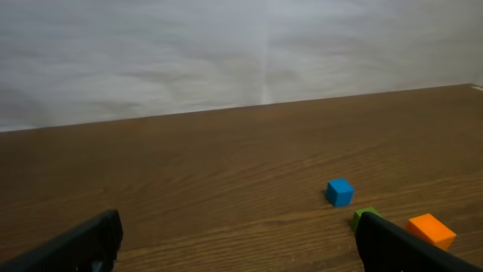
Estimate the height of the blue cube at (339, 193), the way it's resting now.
2.7 centimetres.
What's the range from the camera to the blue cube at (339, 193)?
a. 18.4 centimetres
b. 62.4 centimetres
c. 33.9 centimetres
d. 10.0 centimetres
c.
